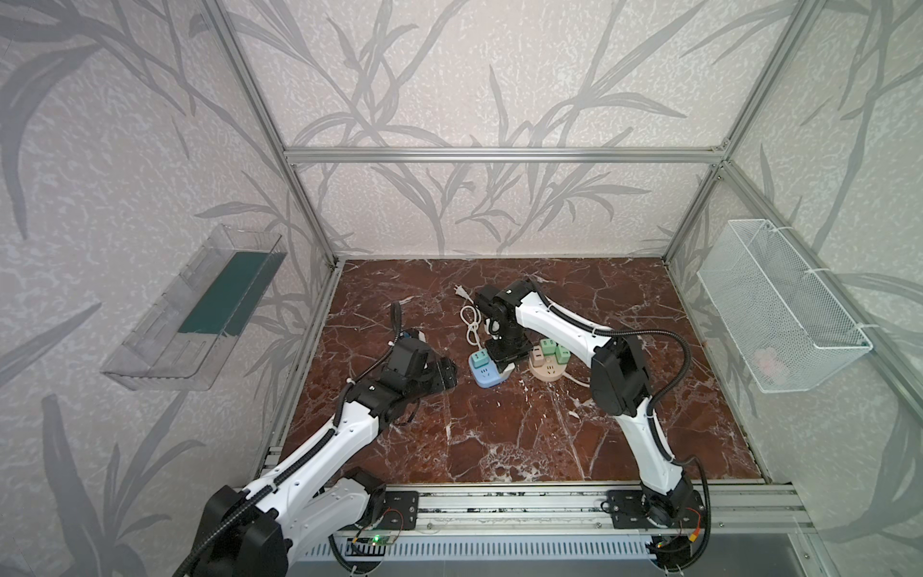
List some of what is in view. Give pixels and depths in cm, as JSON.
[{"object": "pink round power strip", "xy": [552, 370], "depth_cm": 93.9}, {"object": "aluminium front rail", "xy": [753, 508], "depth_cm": 76.9}]
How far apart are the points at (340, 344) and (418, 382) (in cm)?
44.0
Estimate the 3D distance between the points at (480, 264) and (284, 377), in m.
0.681
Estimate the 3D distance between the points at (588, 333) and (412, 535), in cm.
55.6
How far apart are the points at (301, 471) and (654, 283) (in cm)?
110.6
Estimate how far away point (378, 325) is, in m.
1.068
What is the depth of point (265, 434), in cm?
90.6
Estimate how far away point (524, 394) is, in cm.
92.3
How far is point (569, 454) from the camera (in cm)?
83.0
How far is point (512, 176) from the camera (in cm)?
105.2
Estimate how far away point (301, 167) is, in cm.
100.8
